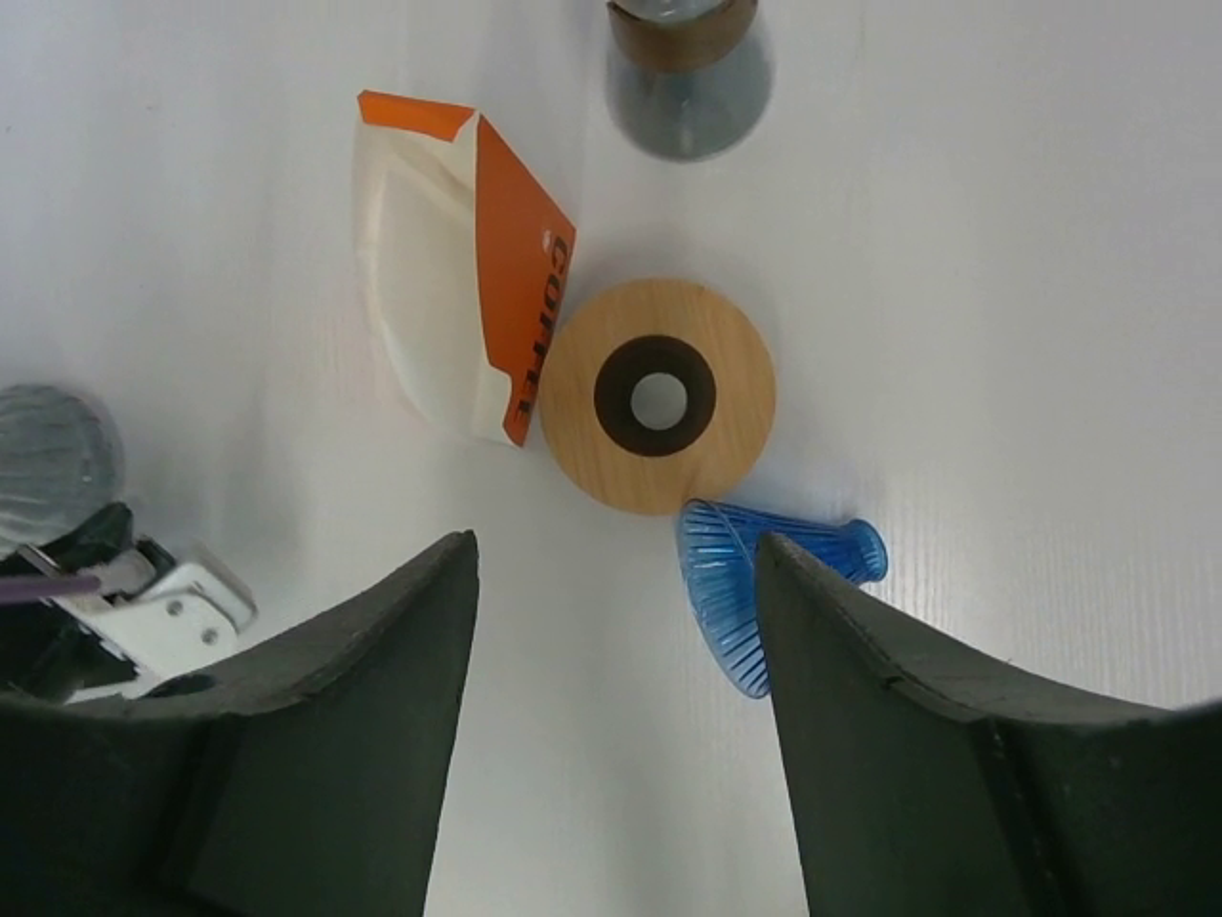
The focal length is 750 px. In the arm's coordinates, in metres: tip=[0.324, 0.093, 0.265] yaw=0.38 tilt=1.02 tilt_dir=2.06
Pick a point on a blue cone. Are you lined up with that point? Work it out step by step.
Blue cone: at (724, 577)
Spot straight below the gripper: (704, 550)
Gap right in the image ~ 0.010 m
Gap up in the image ~ -0.014 m
Image right, in the arm's axes = (cos(yaw), sin(yaw)) = (cos(0.38), sin(0.38)) = (0.929, 0.371)
Image up, in the arm's axes = (-sin(yaw), cos(yaw)) = (-0.371, 0.929)
Move = gap right * image right + gap up * image up = 0.010 * (0.929, 0.371) + (-0.014) * (-0.371, 0.929) = (0.014, -0.009) m
Goal = tip + move = (0.324, 0.093) + (0.014, -0.009) = (0.338, 0.084) m
Distance to move = sqrt(0.014**2 + (-0.009)**2) = 0.017 m
Lined up (within 0.02 m)? 0.017 < 0.02, so yes
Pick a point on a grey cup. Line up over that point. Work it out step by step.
Grey cup: at (688, 86)
Spot straight below the gripper: (704, 550)
Gap right in the image ~ 0.001 m
Gap up in the image ~ 0.218 m
Image right, in the arm's axes = (cos(yaw), sin(yaw)) = (cos(0.38), sin(0.38)) = (0.929, 0.371)
Image up, in the arm's axes = (-sin(yaw), cos(yaw)) = (-0.371, 0.929)
Move = gap right * image right + gap up * image up = 0.001 * (0.929, 0.371) + 0.218 * (-0.371, 0.929) = (-0.080, 0.203) m
Goal = tip + move = (0.324, 0.093) + (-0.080, 0.203) = (0.244, 0.296) m
Distance to move = sqrt((-0.080)**2 + 0.203**2) = 0.218 m
Lined up before moving (within 0.02 m)? 0.218 >= 0.02, so no
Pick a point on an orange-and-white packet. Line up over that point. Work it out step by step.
Orange-and-white packet: at (447, 287)
Spot straight below the gripper: (704, 550)
Gap right in the image ~ -0.104 m
Gap up in the image ~ 0.116 m
Image right, in the arm's axes = (cos(yaw), sin(yaw)) = (cos(0.38), sin(0.38)) = (0.929, 0.371)
Image up, in the arm's axes = (-sin(yaw), cos(yaw)) = (-0.371, 0.929)
Move = gap right * image right + gap up * image up = -0.104 * (0.929, 0.371) + 0.116 * (-0.371, 0.929) = (-0.140, 0.069) m
Goal = tip + move = (0.324, 0.093) + (-0.140, 0.069) = (0.184, 0.162) m
Distance to move = sqrt((-0.140)**2 + 0.069**2) = 0.156 m
Lined up before moving (within 0.02 m)? 0.156 >= 0.02, so no
